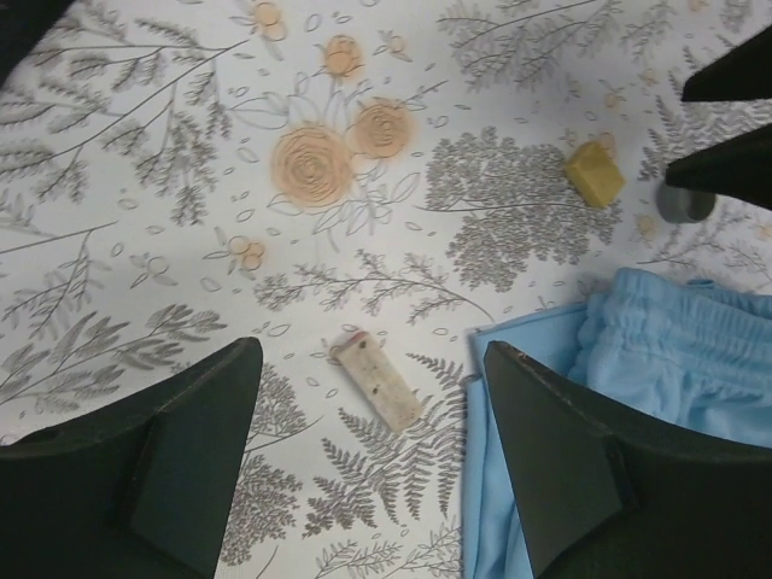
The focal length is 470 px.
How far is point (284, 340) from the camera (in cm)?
23.4
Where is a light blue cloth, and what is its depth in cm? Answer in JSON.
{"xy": [651, 399], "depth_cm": 24.5}
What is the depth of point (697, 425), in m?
0.290
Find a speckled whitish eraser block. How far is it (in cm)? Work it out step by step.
Pixel: (376, 384)
Opposite edges: (345, 340), (414, 423)
Size in the image = sqrt((414 - 345)^2 + (423 - 340)^2) = 108 px
Real size ≈ 5.7 cm
Distance = focal length * real size / size in the image = 470 * 5.7 / 108 = 24.8 cm
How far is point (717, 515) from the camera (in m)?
0.053
